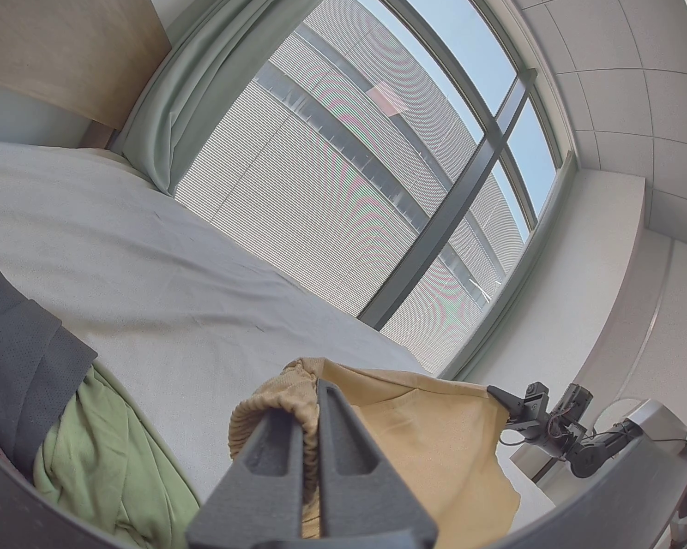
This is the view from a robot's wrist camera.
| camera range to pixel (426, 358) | 179.0cm |
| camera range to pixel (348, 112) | 106.1cm |
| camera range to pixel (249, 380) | 28.5cm |
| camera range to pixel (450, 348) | 188.6cm |
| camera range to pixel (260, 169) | 95.4cm |
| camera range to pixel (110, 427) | 8.7cm |
